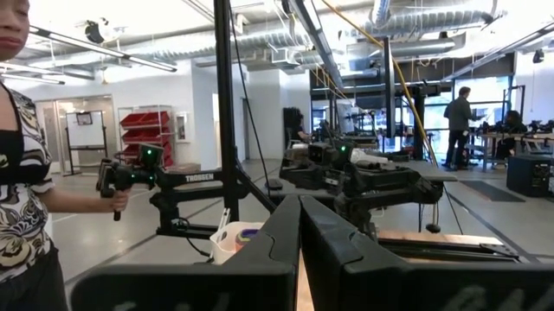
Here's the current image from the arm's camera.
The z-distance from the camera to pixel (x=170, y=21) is 4.55 m.
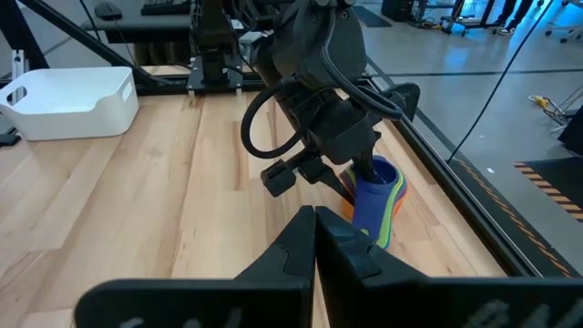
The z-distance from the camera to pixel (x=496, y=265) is 0.35 m.
